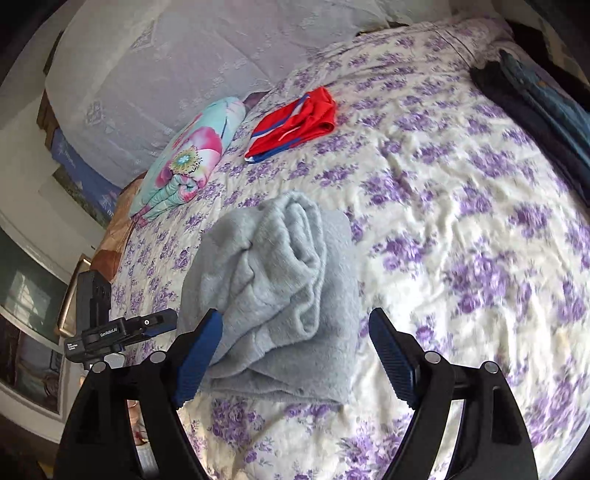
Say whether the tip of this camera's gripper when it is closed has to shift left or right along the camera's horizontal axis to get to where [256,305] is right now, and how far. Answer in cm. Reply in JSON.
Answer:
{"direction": "left", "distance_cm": 2.9}

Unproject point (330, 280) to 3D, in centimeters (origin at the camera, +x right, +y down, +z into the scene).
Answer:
(2.7, 2.3, 17.8)

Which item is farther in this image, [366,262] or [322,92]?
[322,92]

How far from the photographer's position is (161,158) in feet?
2.211

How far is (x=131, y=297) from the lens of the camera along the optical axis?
454 mm

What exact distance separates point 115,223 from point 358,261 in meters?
0.958

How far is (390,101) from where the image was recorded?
1.170 feet

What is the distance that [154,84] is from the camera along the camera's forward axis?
1.857 feet

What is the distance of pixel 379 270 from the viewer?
0.669 feet

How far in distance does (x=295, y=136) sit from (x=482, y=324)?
443mm

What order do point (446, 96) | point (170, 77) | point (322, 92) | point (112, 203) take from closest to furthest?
point (446, 96) < point (322, 92) < point (170, 77) < point (112, 203)

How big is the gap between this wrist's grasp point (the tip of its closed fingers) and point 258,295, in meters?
0.036

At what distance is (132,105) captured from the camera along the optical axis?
61.0 cm

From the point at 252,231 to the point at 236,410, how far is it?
0.187m

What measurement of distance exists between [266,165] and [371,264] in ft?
1.076

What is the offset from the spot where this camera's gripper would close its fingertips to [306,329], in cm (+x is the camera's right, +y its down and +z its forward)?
(0.6, 1.8, 2.4)

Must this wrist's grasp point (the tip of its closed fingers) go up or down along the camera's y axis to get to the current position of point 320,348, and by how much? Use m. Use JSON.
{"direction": "down", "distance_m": 0.032}

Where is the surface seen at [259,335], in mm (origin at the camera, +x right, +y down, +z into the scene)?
(-27, 62, 158)

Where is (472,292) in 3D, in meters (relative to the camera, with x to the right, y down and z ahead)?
(0.150, 0.035, 0.149)

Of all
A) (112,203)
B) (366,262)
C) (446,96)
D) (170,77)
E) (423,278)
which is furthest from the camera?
(112,203)

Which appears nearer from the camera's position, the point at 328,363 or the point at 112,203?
the point at 328,363

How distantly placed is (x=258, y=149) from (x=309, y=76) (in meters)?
0.318

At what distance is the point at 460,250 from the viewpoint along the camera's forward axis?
175mm

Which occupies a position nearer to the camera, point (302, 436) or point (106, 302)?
point (302, 436)

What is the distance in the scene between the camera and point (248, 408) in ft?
0.614

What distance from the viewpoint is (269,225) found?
166 mm

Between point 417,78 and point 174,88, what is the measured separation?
81.4cm
